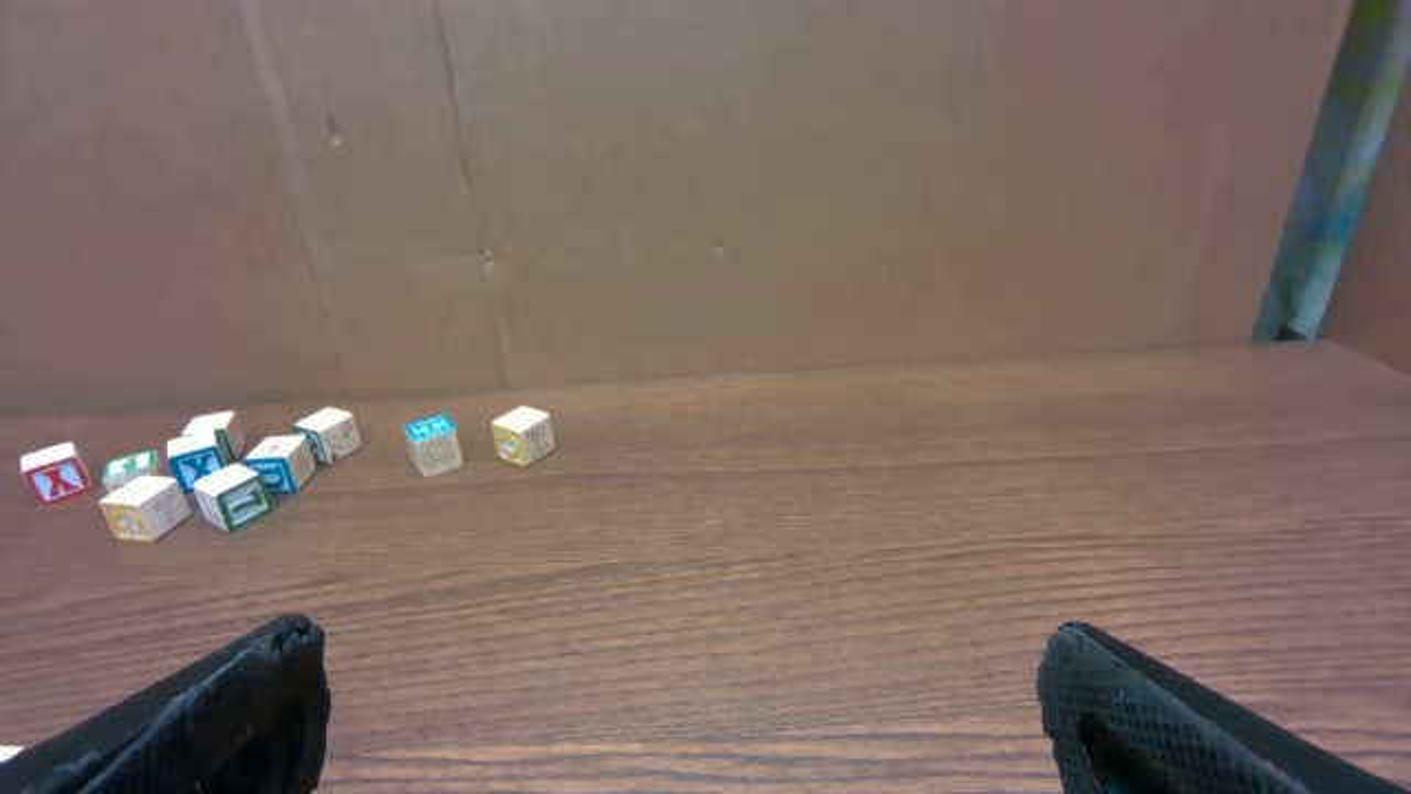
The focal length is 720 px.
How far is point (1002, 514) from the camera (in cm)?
42.4
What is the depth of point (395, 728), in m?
0.312
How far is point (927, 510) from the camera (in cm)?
43.3
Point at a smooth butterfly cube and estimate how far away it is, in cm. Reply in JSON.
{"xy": [51, 466], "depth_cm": 50.3}
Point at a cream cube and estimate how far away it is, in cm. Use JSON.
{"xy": [144, 508], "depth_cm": 44.9}
